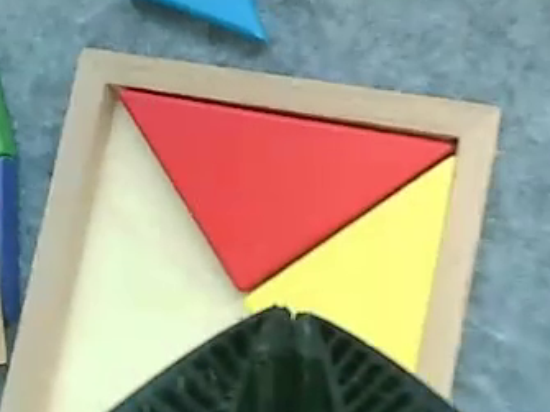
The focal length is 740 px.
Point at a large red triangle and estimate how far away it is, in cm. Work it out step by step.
Position in the image: (268, 181)
Edges: (259, 282), (287, 116)
Apparent size = sqrt((287 - 259)^2 + (282 - 116)^2) = 168 px
Actual size ≈ 4.6 cm
Distance from the camera = focal length * actual size / apparent size = 740 * 4.6 / 168 = 20.3 cm
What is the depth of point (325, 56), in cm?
21.2
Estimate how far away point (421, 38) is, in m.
0.21
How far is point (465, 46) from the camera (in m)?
0.20
